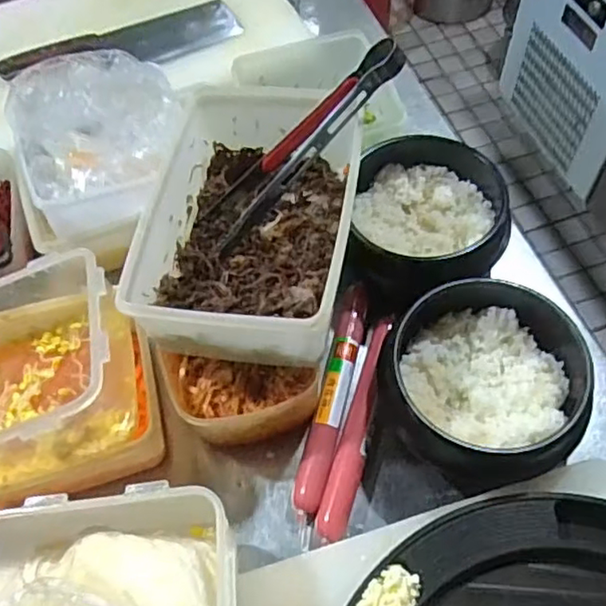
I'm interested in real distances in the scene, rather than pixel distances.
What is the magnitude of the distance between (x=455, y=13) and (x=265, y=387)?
1.785 m

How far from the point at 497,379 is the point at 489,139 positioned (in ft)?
4.329

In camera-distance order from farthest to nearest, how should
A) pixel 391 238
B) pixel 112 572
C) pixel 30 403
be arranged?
pixel 391 238 > pixel 30 403 > pixel 112 572

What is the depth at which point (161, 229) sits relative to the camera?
484 mm

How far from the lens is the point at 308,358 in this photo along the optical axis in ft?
1.460

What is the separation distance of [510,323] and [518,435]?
9.7 cm

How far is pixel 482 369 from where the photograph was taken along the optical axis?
1.700 feet

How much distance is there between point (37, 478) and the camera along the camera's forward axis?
0.451m

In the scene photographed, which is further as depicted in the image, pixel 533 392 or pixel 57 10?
pixel 57 10

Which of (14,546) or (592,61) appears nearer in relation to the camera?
(14,546)

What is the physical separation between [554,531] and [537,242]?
1.198 metres

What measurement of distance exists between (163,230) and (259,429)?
0.559 feet

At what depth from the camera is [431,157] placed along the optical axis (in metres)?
0.607

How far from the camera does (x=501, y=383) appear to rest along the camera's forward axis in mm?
513

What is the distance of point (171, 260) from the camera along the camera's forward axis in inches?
19.66

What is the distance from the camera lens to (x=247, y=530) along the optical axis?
491mm

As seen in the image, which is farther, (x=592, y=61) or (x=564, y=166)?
(x=564, y=166)

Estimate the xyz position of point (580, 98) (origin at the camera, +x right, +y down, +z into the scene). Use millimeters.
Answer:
(569, -420, 1288)

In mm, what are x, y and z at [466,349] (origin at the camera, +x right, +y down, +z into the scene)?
(137, 39, 526)

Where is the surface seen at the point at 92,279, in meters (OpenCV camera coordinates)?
(-0.154, -0.017, 0.460)

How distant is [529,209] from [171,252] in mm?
1264

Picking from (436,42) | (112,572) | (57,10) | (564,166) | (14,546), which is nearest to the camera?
(112,572)

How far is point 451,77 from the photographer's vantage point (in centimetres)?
178.8
